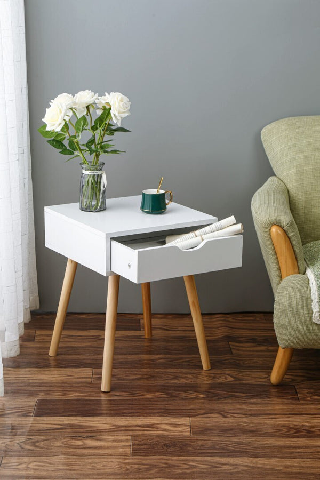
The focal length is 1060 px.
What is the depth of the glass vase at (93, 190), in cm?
330.2
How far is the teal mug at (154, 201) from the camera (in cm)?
331.1
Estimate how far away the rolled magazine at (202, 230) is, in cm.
323.6
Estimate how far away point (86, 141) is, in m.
3.258
